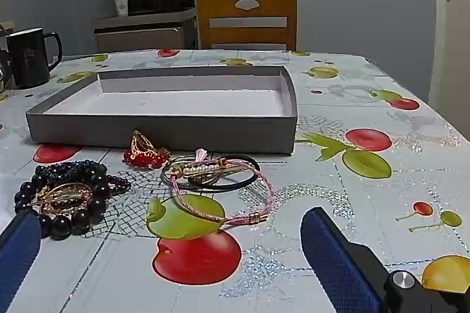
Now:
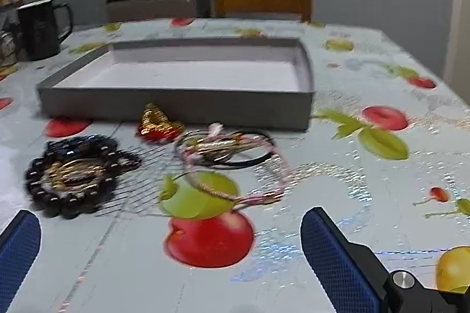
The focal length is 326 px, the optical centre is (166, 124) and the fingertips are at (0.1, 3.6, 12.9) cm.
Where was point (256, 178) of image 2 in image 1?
[242, 200]
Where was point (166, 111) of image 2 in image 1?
[153, 138]
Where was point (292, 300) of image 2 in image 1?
out of view
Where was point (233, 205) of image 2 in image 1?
[220, 226]
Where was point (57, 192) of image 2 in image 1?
[47, 214]
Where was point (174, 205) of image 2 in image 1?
[161, 227]
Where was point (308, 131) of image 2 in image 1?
[292, 155]
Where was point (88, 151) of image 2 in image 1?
[77, 175]
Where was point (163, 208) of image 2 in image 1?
[150, 230]
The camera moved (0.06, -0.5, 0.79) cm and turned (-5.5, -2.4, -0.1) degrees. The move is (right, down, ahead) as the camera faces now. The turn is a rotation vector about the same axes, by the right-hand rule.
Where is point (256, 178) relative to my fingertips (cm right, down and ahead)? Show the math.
Match in image 1: (242, 200)
Lens distortion: too large to triangulate
Depth by eye: about 22.5 cm
Right of the camera: about 6.4 cm
Down from the camera: about 3.9 cm
Offset = (right, down, depth) - fingertips = (6.4, 3.9, 22.5) - (0.1, 3.6, 12.9) = (6.3, 0.3, 9.6) cm
Is that point where the fingertips would close? no
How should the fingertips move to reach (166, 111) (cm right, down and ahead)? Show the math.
Match in image 1: (153, 138)
Lens distortion: small
Corrected for the turn = (153, 138) rotated by (5.5, 2.4, 0.1) degrees = (167, 107)
Parallax in y = 107 - 111 = -4 px, too small to triangulate
Depth by eye: about 30.4 cm
Right of the camera = (x - centre x) * depth / focal length = (166 - 166) * 30.4 / 326 = 0.0 cm
Down from the camera = (y - centre y) * depth / focal length = (111 - 124) * 30.4 / 326 = -1.2 cm
Offset = (right, down, depth) - fingertips = (0.0, -1.2, 30.4) - (0.1, 3.6, 12.9) = (-0.1, -4.8, 17.5) cm
Is that point where the fingertips would close? no
